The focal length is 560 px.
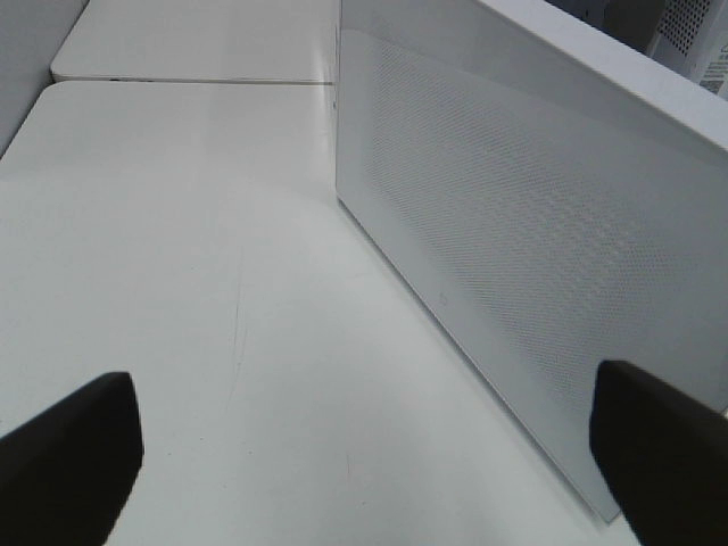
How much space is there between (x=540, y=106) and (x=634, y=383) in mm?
202

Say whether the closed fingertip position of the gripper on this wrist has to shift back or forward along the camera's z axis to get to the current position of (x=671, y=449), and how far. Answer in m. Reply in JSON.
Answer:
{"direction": "back", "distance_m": 0.027}

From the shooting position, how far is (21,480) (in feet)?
0.266

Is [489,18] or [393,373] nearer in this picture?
[489,18]

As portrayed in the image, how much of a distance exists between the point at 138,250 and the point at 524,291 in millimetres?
337

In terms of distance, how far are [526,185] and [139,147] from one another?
1.443 feet

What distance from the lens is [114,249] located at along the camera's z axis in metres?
0.498

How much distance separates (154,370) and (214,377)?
46mm

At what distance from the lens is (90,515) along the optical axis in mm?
100

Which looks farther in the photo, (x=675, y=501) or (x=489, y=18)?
(x=489, y=18)

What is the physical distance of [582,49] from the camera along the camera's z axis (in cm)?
25.8

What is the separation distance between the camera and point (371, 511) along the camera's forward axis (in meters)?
0.359

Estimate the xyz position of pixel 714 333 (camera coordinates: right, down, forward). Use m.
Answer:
(0.149, 0.036, 0.239)

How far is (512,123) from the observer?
0.300m

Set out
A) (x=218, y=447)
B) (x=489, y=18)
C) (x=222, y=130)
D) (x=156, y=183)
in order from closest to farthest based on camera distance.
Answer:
(x=489, y=18) → (x=218, y=447) → (x=156, y=183) → (x=222, y=130)

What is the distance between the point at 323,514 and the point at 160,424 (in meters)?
0.129

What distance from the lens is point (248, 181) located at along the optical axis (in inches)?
22.31

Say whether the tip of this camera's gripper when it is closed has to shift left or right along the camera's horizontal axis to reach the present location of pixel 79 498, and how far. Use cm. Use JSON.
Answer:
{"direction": "left", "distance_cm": 4.8}

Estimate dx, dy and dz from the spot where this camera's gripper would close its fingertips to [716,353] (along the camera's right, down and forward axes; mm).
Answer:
(151, 13, 121)

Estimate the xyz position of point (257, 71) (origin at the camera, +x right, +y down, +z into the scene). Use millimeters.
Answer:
(-131, -222, 707)

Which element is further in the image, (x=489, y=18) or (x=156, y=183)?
(x=156, y=183)

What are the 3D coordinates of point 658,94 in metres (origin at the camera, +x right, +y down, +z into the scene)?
(0.122, -0.063, 0.233)

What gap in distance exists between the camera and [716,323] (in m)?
0.237

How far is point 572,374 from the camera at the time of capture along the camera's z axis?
0.329 metres

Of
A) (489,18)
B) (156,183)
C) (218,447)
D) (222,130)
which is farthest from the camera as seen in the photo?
(222,130)

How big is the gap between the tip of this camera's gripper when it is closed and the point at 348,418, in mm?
294

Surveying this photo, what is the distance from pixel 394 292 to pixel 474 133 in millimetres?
186
